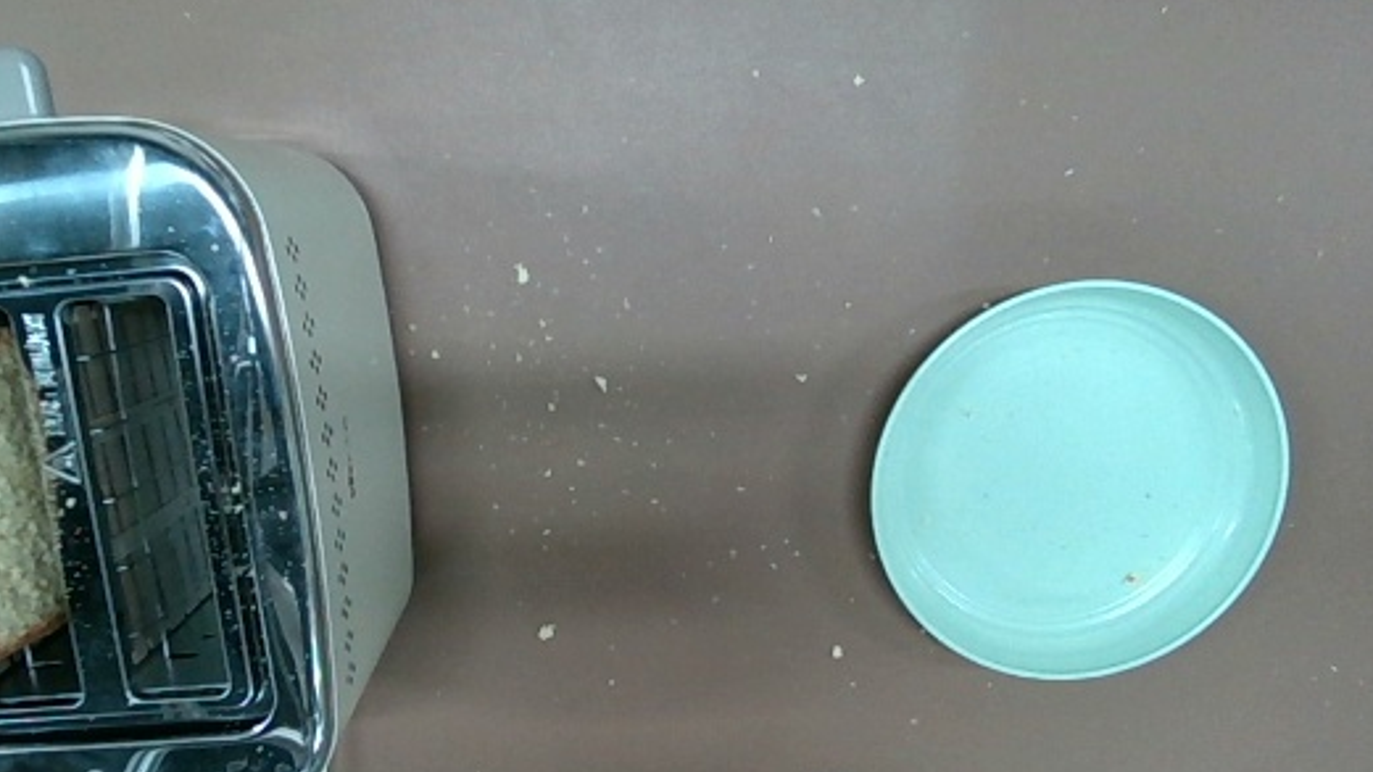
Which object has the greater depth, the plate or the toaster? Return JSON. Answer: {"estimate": "plate"}
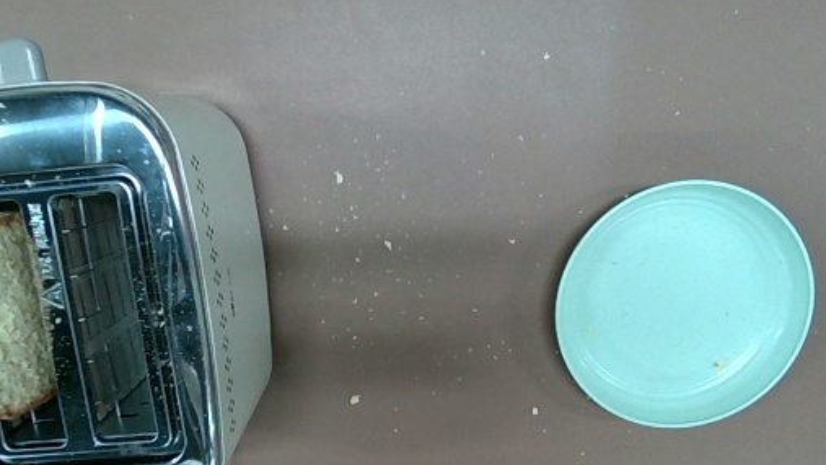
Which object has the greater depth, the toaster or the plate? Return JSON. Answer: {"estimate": "plate"}
